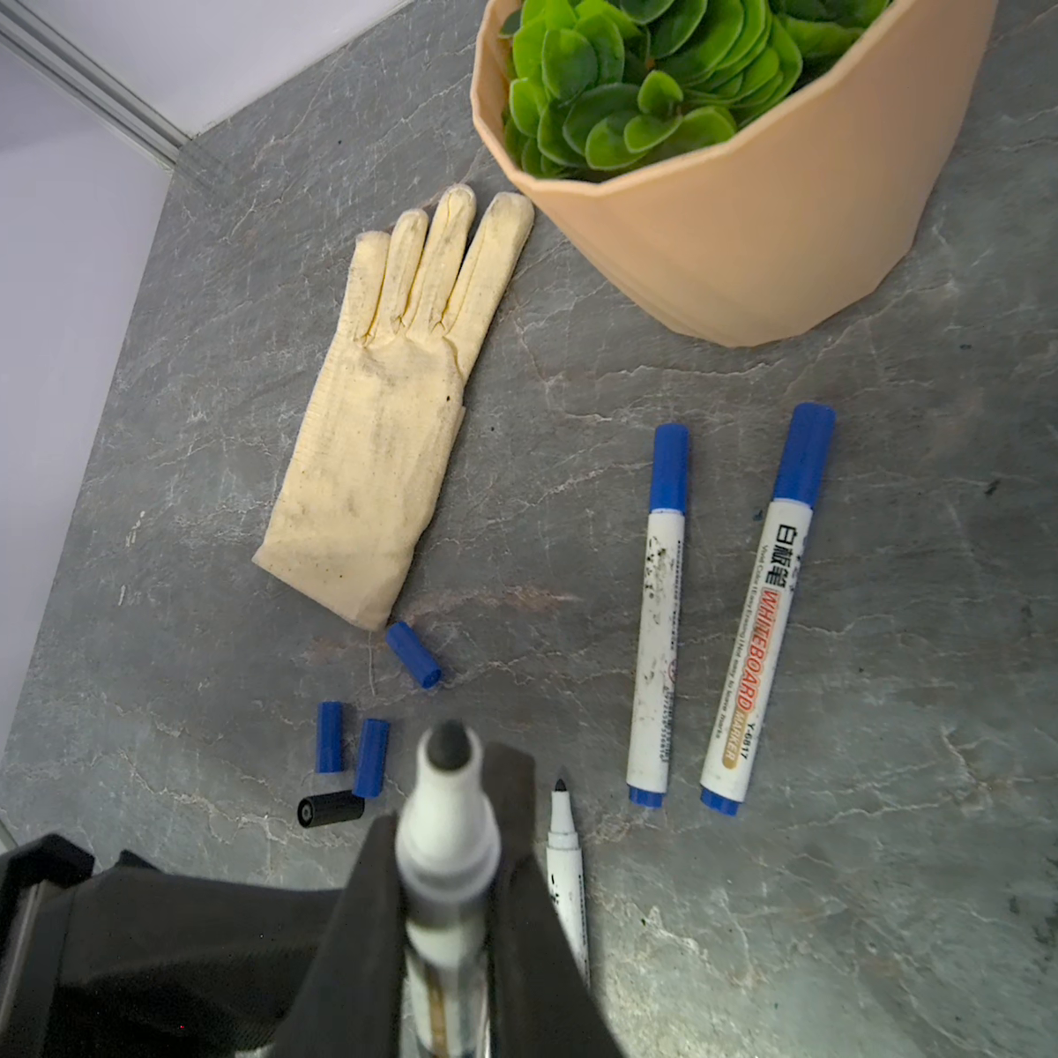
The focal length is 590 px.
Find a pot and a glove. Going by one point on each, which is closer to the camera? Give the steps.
Pot: pixel (729, 239), depth ≈ 16.4 cm
Glove: pixel (381, 430), depth ≈ 34.9 cm
Comparison: 16.4 < 34.9
Closer to the camera: pot
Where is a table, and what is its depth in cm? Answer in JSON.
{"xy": [958, 733], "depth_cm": 17.7}
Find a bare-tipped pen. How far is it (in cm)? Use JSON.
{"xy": [566, 871], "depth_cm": 22.6}
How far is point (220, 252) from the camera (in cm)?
56.6
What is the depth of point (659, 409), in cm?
25.8
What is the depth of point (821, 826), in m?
0.192
